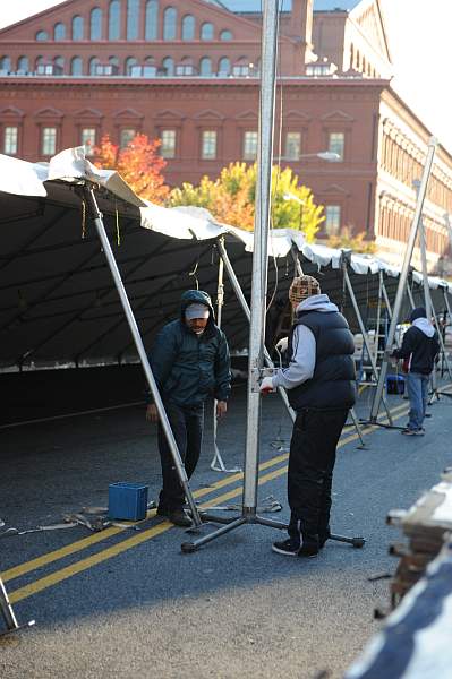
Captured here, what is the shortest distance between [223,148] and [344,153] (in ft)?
29.7

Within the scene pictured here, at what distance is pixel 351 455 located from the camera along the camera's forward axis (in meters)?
13.6

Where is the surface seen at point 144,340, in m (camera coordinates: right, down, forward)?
(-1.66, 0.01, 21.77)

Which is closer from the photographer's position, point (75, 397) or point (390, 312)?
point (75, 397)

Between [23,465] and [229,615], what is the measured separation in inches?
223

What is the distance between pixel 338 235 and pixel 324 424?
226ft

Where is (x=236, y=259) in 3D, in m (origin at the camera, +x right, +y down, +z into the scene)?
(0.18, -1.38, 18.52)

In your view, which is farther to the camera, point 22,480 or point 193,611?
point 22,480

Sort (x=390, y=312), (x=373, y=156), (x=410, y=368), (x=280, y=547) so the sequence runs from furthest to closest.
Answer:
(x=373, y=156), (x=390, y=312), (x=410, y=368), (x=280, y=547)

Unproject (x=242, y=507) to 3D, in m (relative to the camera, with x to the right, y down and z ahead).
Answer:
(0.14, 1.37, 8.70)

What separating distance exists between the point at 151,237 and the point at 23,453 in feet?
12.2

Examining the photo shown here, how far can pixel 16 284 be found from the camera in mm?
14984

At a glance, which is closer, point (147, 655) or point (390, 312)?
point (147, 655)

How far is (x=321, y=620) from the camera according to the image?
20.6 ft

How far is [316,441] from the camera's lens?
7766 mm

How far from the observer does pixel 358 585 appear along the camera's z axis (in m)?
7.11

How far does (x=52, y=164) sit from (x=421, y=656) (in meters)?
6.99

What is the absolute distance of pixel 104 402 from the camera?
1886cm

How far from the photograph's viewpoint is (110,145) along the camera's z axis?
6981 centimetres

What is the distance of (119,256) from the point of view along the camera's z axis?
1533 centimetres

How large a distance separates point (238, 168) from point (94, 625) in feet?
207

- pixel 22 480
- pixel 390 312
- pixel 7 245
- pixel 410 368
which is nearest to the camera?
pixel 22 480

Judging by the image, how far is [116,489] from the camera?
883 cm
